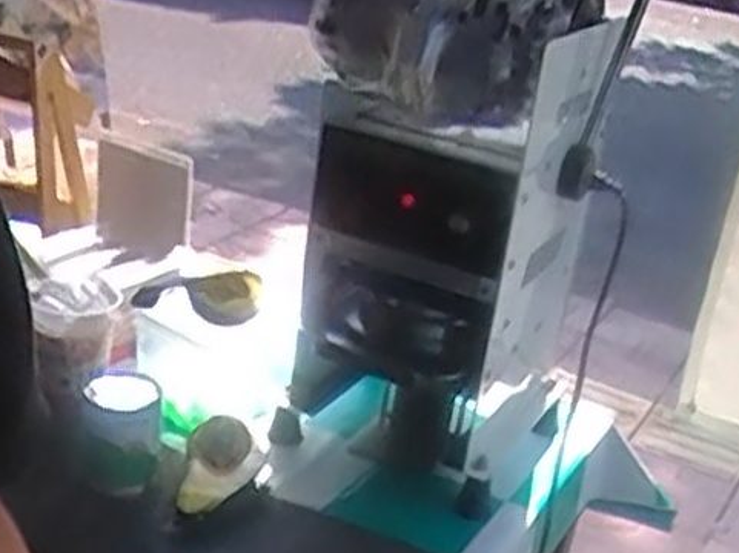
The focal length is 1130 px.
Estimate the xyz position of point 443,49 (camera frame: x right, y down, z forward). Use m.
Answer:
(0.061, -0.186, 0.939)

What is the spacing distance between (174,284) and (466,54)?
0.41 m

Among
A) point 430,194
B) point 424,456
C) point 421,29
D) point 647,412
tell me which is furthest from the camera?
point 647,412

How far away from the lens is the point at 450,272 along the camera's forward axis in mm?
1038

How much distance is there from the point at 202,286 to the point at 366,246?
21.4cm

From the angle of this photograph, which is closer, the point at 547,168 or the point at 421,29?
the point at 421,29

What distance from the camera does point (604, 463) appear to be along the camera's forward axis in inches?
53.90

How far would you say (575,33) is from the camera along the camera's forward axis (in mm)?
1134

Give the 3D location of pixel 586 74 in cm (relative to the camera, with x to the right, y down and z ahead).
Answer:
(21.4, -19.9, 112.5)

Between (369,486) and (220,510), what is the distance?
179 mm

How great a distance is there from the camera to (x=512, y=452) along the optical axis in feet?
4.10

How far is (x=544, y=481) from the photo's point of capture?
1164mm

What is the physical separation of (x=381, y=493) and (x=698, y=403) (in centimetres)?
53.4

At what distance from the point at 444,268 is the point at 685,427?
1713 millimetres

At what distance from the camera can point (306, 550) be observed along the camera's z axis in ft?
3.37

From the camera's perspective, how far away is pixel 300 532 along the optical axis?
41.24 inches

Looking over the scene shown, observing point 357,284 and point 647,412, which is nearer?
point 357,284

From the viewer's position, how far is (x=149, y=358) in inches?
46.92

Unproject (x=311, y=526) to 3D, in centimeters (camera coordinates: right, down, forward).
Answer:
(-5.6, 23.7, 106.4)

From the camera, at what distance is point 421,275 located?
1.05m

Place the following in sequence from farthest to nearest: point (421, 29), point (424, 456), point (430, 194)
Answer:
1. point (424, 456)
2. point (430, 194)
3. point (421, 29)

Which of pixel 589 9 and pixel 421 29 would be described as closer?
pixel 421 29

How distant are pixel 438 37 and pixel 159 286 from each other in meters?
0.42
